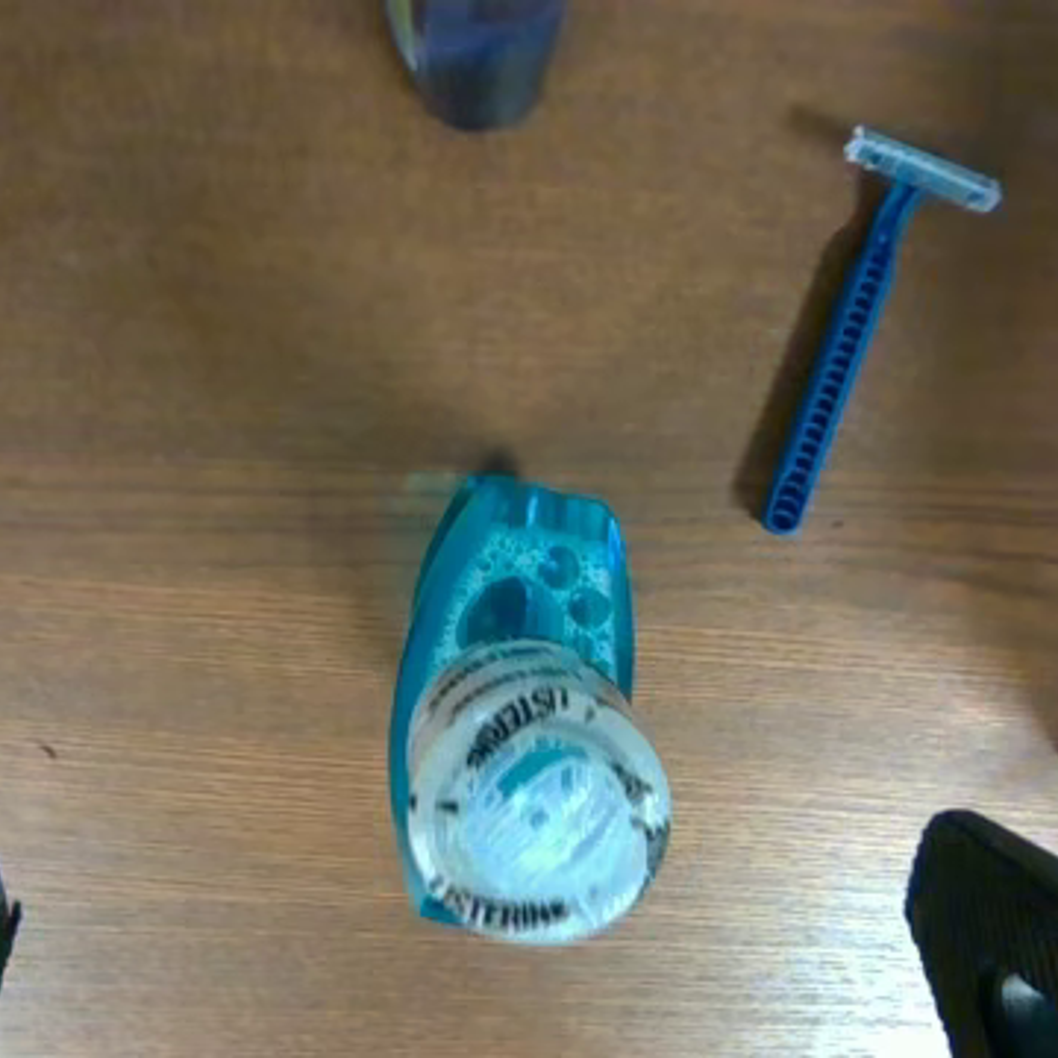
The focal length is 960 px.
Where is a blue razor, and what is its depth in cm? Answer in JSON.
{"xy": [921, 174], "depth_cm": 26.3}
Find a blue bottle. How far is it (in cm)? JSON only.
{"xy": [530, 789], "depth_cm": 11.0}
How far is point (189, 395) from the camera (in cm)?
28.0
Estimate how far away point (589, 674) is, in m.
0.121
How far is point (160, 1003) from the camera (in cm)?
29.2
